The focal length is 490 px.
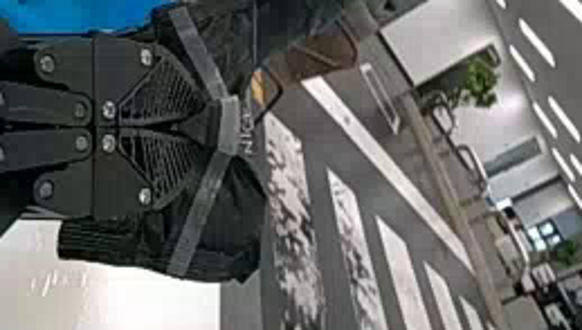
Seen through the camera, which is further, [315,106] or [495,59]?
[495,59]

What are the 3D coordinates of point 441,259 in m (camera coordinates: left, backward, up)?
(-1.624, -5.166, -1.013)

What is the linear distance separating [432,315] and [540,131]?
4.98 metres

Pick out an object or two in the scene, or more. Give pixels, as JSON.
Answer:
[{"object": "black packet", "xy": [221, 227]}]

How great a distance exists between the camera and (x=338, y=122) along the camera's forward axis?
4.37m

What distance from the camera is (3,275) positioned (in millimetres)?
372

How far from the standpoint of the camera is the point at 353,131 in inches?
185.62

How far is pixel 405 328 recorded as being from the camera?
10.701 ft

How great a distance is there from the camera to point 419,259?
439.9 cm

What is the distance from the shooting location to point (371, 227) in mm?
3692

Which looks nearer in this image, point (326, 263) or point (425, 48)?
point (326, 263)

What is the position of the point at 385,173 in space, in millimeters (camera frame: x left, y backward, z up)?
(-973, -4926, -89)

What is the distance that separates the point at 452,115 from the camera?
25.716 ft

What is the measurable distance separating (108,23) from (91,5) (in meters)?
0.03

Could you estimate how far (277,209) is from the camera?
2539 millimetres

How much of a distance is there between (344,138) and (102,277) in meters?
3.89

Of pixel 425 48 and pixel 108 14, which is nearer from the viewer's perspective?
pixel 108 14

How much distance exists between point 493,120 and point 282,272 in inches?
255.04
